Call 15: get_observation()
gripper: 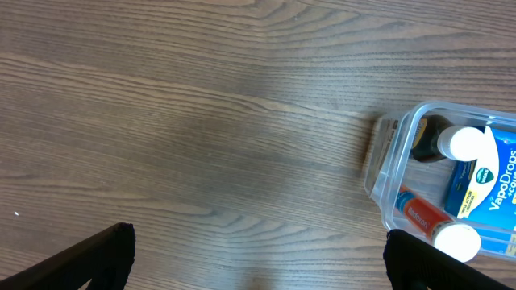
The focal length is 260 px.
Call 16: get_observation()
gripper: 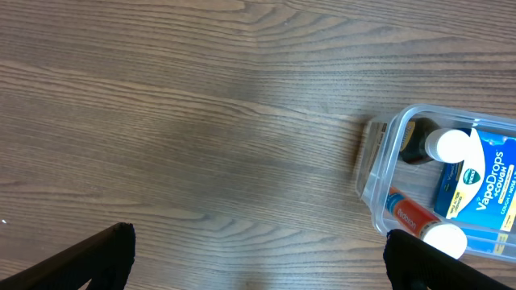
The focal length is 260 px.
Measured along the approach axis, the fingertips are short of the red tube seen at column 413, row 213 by 12.1 centimeters.
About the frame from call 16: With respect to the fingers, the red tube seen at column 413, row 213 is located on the right.
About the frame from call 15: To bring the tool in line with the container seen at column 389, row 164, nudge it right.
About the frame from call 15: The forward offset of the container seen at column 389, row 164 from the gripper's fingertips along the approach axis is 15.4 centimeters.
